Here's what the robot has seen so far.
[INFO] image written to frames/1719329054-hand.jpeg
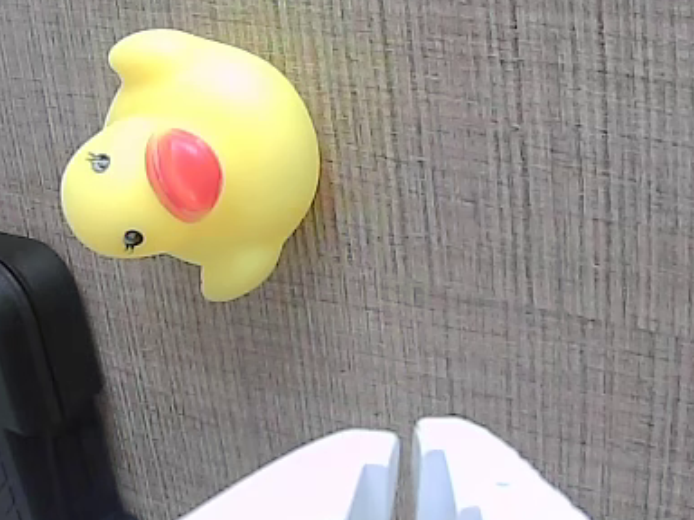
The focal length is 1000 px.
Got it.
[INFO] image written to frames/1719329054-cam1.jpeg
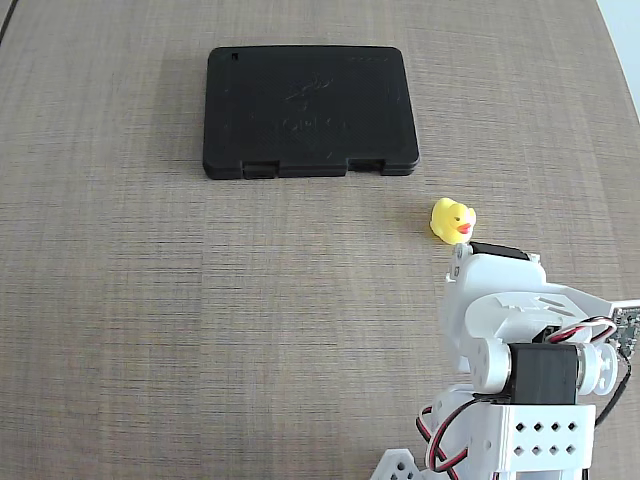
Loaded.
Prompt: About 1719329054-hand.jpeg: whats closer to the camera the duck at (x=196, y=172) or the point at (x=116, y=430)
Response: The duck at (x=196, y=172).

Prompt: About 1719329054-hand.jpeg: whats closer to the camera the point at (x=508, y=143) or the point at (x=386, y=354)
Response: The point at (x=508, y=143).

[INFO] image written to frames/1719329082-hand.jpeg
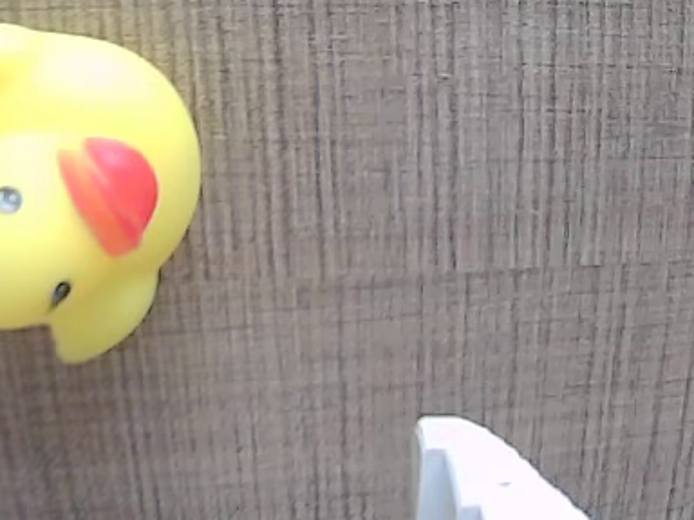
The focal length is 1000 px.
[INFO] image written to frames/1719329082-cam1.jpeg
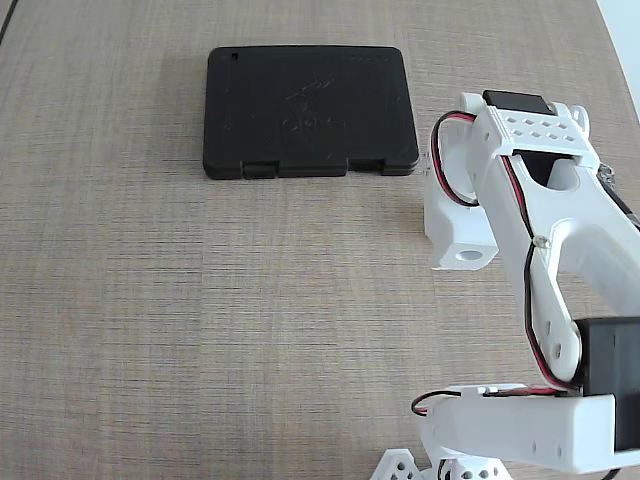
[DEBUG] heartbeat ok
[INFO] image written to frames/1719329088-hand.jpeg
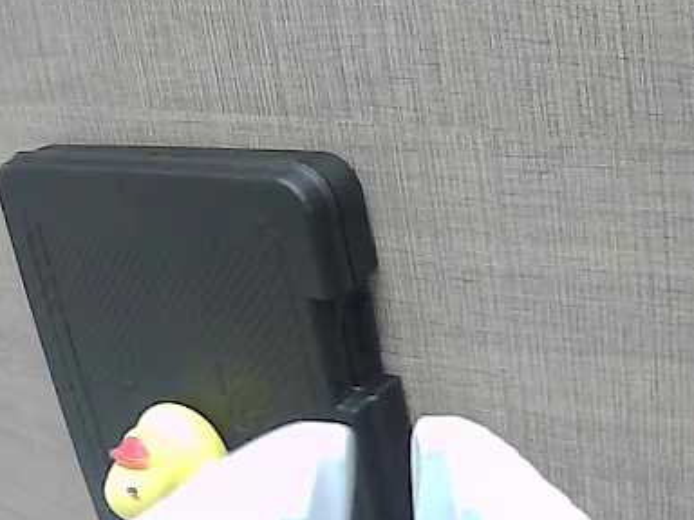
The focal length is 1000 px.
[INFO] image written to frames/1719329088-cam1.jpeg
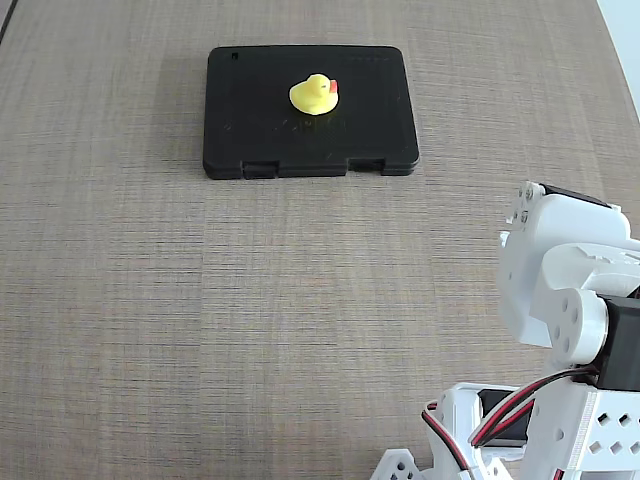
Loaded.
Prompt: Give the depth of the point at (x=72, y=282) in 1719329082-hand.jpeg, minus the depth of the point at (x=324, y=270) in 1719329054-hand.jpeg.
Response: -6.1 centimeters.

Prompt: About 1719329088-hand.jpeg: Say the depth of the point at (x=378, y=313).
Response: 24.1 centimeters.

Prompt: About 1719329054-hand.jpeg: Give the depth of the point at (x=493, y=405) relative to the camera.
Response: 14.9 centimeters.

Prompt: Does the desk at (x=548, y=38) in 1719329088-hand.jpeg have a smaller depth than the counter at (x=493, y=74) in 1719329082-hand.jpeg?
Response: No.

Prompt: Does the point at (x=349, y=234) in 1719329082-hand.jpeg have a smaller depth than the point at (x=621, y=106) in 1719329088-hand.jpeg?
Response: Yes.

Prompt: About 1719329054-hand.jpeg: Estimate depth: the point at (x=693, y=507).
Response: 13.5 centimeters.

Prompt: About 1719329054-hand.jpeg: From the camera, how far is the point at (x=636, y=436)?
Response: 13.6 centimeters.

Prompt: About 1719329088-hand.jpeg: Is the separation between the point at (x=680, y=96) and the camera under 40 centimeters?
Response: Yes.

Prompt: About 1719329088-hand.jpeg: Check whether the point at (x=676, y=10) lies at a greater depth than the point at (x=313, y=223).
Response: No.

